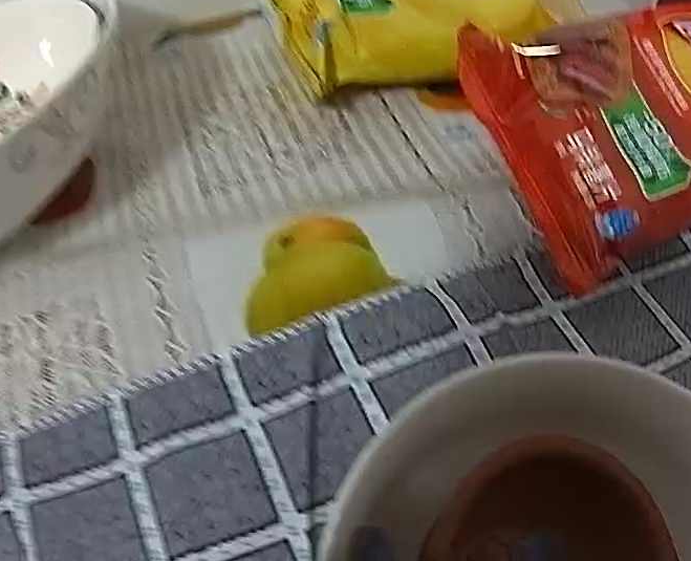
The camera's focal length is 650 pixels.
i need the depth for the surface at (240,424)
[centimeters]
20.4 cm
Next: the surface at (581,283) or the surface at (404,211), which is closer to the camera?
The surface at (581,283)
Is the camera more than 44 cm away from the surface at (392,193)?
No
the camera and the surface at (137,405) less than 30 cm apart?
Yes
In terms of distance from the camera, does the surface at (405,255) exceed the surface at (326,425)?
Yes
